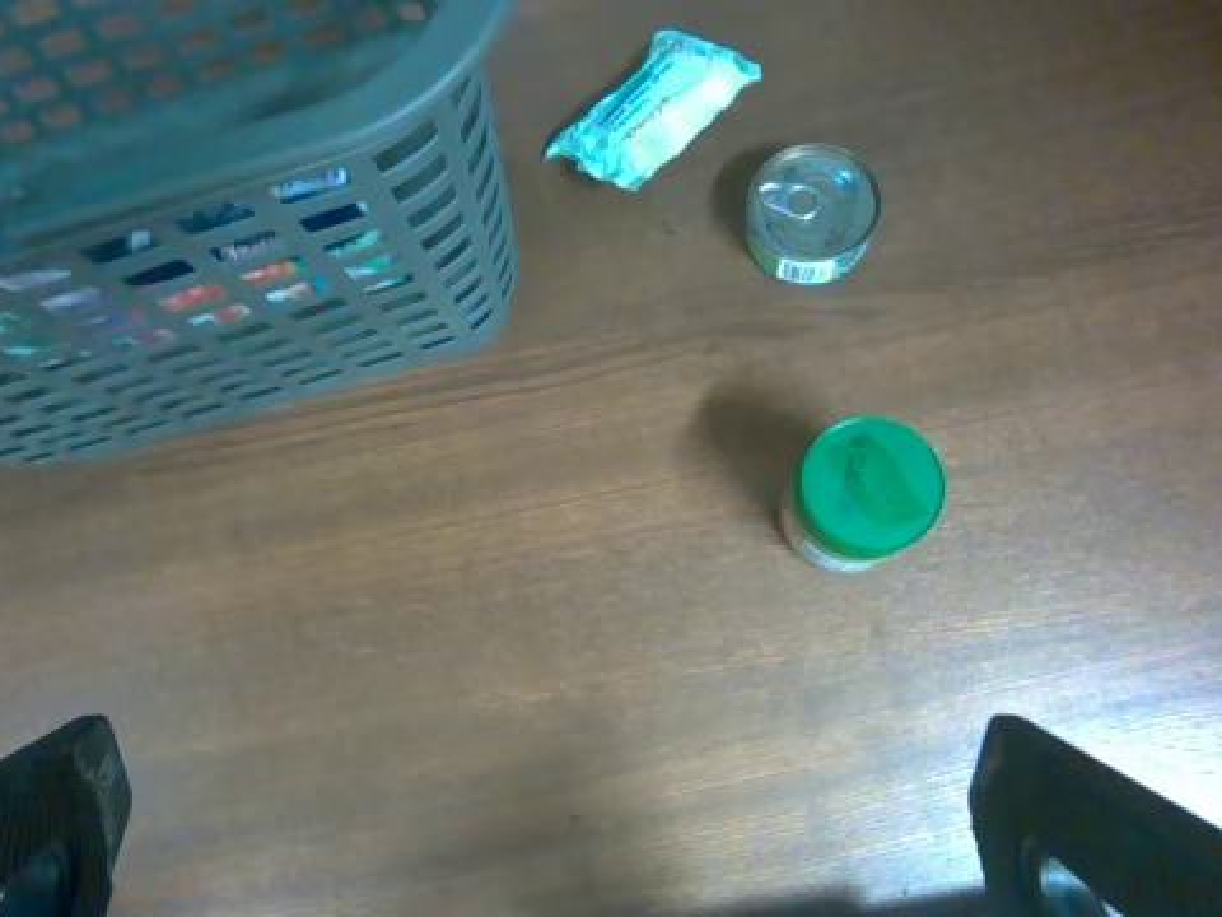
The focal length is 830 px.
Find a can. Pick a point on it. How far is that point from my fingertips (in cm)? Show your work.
Where the fingertips would meet: pixel (550, 760), depth ≈ 9.5 cm
Can: pixel (810, 210), depth ≈ 47.8 cm
Ahead = object depth - fingertip depth = 47.8 - 9.5 = 38.3 cm
Right of the fingertips ≈ 15.0 cm
Down from the fingertips ≈ -17.8 cm
Distance = √(ahead² + right² + down²) = √(38.3² + 15.0² + (-17.8)²) = 44.8 cm
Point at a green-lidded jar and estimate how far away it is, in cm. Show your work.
Location: (869, 490)
Edge pixels: (795, 490), (945, 490)
Span in the image = 945 - 795 = 150 px
True span ≈ 6.7 cm
Distance = focal length × true span / span in the image = 830 × 6.7 / 150 = 37.1 cm
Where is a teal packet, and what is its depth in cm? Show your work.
Location: (653, 108)
Edge pixels: (589, 175), (717, 47)
Span in the image = √((717 - 589)² + (175 - 47)²) = 181 px
True span ≈ 11.5 cm
Distance = focal length × true span / span in the image = 830 × 11.5 / 181 = 52.7 cm
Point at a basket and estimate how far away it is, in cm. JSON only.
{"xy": [128, 304], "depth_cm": 32.2}
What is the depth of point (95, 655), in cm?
50.7
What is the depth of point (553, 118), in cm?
55.1
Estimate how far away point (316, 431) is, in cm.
52.1
